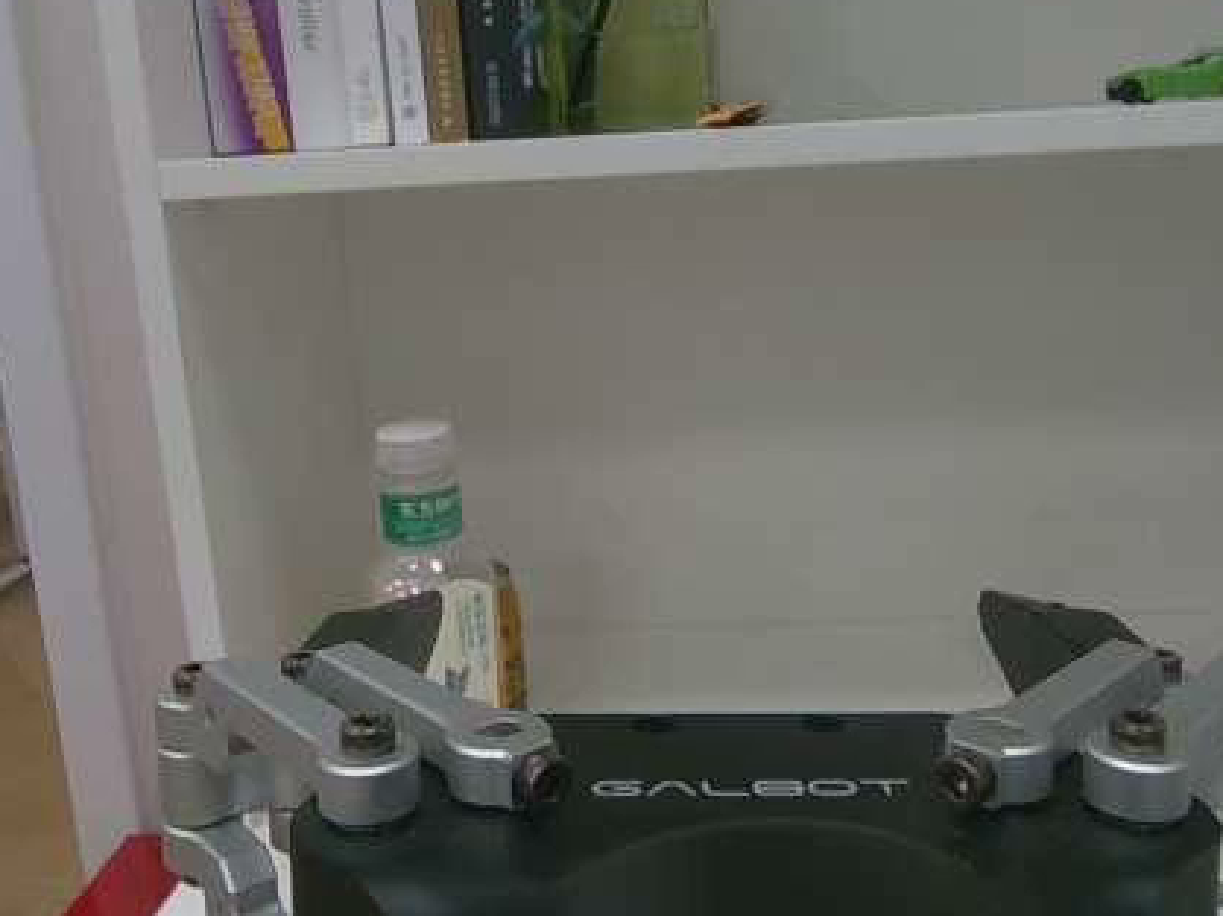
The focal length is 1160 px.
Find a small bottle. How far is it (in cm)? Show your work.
Pixel: (425, 554)
Endpoints: (373, 572), (493, 561)
Apparent span = √((493 - 373)² + (572 - 561)²) = 121 px
True span ≈ 6.1 cm
Distance = focal length · true span / apparent span = 1160 · 6.1 / 121 = 58.5 cm
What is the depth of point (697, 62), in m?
0.615
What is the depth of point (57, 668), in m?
0.854
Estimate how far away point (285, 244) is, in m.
0.677
